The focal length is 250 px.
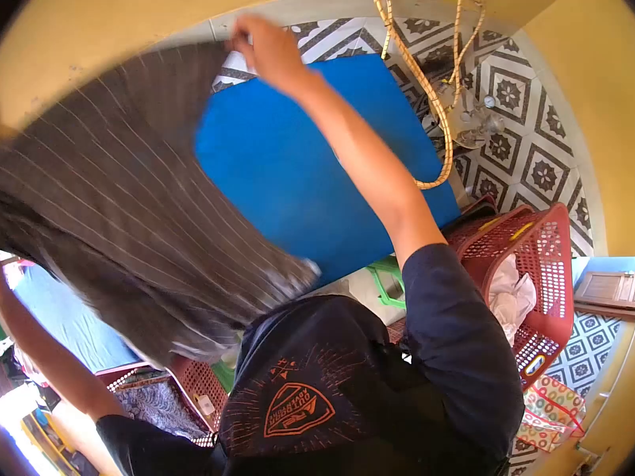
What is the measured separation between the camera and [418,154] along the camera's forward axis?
0.714 m

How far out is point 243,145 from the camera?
41.2cm

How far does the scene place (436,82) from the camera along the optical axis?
3.345 ft

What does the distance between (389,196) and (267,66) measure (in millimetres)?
228

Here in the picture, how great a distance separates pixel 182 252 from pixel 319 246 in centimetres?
32.0

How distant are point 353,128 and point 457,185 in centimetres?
160.5

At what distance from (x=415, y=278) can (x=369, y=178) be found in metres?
0.140

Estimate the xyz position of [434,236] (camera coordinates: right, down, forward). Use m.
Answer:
(0.148, -0.001, 0.284)

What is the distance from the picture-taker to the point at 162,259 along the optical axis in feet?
1.112

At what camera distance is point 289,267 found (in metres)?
0.586

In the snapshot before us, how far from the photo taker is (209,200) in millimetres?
414

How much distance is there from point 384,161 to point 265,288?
41.3 cm

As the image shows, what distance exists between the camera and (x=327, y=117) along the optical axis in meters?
0.277

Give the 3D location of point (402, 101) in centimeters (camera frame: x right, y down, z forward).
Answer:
(28.7, -46.7, 70.6)

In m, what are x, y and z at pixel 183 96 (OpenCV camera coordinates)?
(-0.191, -0.196, 0.264)

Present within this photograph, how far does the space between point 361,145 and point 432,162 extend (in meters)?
0.555

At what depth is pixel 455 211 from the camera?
73.2 centimetres

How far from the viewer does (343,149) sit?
30.0 centimetres
